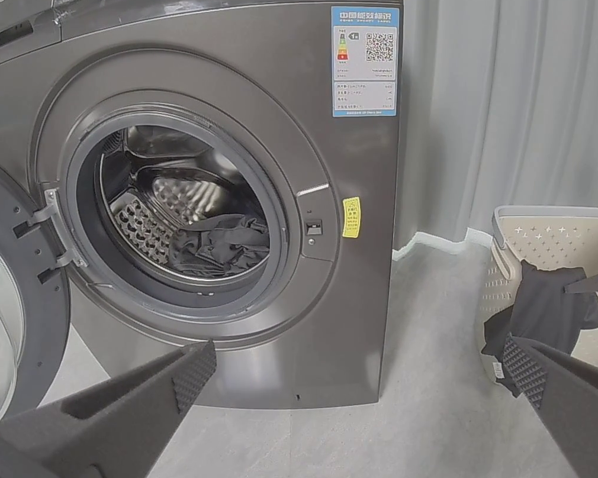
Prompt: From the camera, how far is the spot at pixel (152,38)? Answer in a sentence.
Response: The range from the camera to the spot at pixel (152,38) is 0.262 metres.

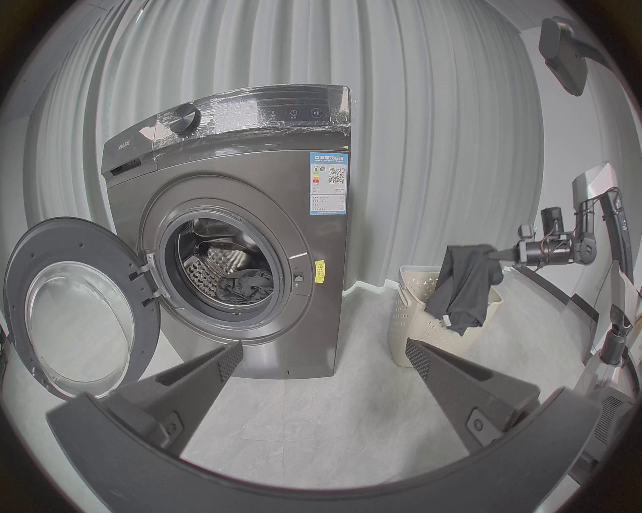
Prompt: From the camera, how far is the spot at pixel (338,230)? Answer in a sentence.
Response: The range from the camera to the spot at pixel (338,230) is 0.329 metres.

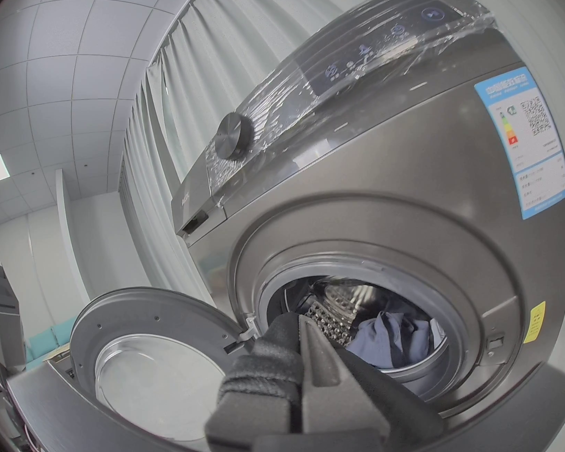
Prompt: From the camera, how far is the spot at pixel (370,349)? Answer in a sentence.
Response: The range from the camera to the spot at pixel (370,349) is 0.308 metres.

